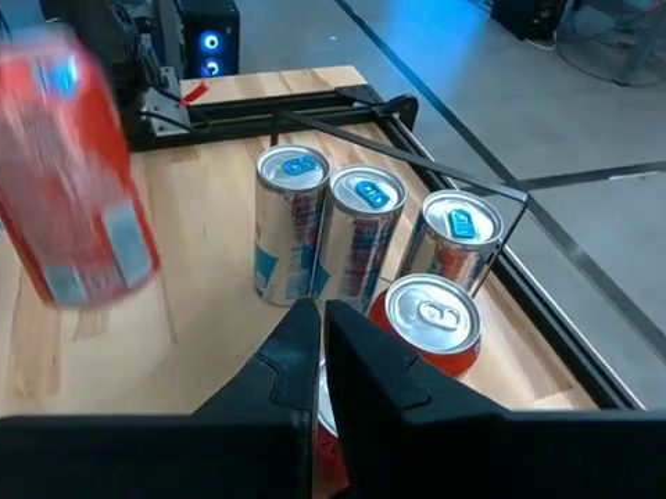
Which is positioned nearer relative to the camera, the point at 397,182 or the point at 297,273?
the point at 397,182

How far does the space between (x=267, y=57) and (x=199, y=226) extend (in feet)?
8.27

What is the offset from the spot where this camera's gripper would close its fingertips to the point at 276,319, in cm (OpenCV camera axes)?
(-4.9, 4.3, 27.9)

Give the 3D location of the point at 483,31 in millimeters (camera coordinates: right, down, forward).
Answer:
(1077, -1582, 3357)

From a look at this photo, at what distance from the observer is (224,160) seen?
599 millimetres

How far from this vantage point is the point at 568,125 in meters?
2.56

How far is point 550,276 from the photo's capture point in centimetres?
175.0

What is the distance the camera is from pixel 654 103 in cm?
282.7

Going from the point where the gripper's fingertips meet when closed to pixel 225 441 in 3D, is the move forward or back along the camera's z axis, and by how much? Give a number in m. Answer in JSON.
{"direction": "back", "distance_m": 0.076}

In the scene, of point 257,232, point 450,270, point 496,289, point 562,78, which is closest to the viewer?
point 450,270

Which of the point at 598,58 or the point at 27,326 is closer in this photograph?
the point at 27,326

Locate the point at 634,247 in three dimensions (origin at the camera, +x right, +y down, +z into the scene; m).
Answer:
(1.201, -0.009, 1.929)

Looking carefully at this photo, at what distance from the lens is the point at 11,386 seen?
0.35m

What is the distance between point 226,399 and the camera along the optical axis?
2.38 inches

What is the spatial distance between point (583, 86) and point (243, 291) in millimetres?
3116

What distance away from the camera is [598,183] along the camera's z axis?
222.1cm

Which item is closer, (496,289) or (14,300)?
(14,300)

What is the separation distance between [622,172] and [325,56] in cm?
174.8

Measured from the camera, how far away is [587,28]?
10.766 feet

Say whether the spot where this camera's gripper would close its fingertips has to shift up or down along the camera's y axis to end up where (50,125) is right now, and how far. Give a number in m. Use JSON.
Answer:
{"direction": "up", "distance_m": 0.067}

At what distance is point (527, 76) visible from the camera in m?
2.93

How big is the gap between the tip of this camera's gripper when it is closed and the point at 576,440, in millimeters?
76

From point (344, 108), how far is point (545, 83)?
104.06 inches

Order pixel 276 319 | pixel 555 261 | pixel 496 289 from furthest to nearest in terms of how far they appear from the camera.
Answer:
pixel 555 261, pixel 496 289, pixel 276 319

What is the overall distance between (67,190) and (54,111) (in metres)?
0.03

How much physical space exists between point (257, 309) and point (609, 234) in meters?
1.97

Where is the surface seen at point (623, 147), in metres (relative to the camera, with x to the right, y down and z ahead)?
(1.480, -0.524, 2.457)
